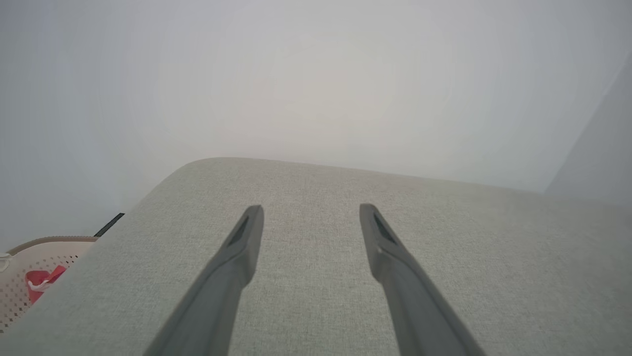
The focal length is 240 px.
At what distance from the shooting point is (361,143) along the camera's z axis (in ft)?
2.149

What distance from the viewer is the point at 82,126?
635 mm

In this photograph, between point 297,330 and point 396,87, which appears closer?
point 297,330

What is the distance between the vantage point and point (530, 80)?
0.571m

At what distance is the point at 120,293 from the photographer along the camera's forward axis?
223 mm

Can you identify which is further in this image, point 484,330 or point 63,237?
point 63,237

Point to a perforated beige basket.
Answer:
(19, 267)

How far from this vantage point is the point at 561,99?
1.962 feet

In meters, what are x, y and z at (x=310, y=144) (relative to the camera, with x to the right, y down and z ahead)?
(-0.011, -0.073, 0.657)

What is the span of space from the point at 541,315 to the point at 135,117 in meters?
0.869

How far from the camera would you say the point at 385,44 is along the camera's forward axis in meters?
0.531

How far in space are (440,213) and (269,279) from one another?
275mm

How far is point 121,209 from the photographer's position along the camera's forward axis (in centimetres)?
80.2

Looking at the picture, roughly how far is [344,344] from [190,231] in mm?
215

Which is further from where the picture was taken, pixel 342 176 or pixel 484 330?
pixel 342 176

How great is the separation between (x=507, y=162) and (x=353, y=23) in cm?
58.2

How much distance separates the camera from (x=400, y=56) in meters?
0.546

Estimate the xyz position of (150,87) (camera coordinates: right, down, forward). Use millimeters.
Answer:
(-408, -209, 594)
